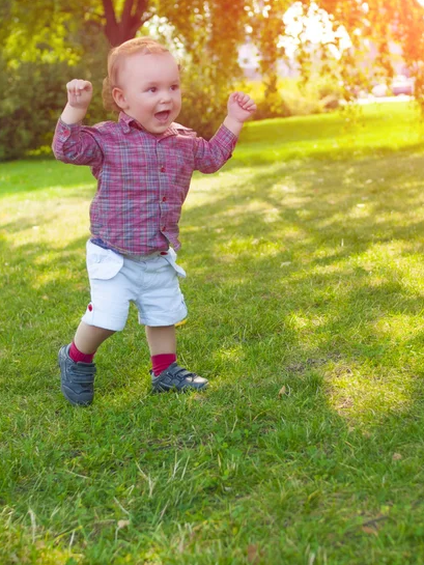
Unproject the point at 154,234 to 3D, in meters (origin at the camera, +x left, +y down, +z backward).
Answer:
(0.24, -0.20, -3.16)

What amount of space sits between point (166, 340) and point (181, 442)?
28.3 inches

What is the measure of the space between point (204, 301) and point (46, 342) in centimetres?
104

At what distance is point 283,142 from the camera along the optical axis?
768 inches

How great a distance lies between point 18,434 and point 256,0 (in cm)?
965

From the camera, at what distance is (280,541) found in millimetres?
2049

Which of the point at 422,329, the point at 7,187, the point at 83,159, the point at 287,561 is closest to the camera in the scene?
the point at 287,561

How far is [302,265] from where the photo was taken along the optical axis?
17.4 ft

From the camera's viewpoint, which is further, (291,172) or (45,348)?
(291,172)

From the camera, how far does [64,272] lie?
5.82 metres

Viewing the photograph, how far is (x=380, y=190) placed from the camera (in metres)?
8.70

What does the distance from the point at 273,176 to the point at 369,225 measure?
5177 mm

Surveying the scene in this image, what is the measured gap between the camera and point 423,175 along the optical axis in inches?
373

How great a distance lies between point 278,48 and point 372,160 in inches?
94.8

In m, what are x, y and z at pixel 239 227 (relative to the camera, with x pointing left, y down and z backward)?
(-0.27, -0.53, -7.19)

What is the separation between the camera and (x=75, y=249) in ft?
22.1

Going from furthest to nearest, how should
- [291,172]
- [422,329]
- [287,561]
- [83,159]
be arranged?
[291,172]
[422,329]
[83,159]
[287,561]

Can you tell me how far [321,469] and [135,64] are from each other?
174cm

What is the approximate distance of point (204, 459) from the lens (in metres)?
2.57

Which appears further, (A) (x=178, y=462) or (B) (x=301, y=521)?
(A) (x=178, y=462)

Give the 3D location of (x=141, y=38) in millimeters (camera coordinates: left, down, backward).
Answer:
(299, -1035, -3189)

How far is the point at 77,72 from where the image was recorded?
20.9 meters
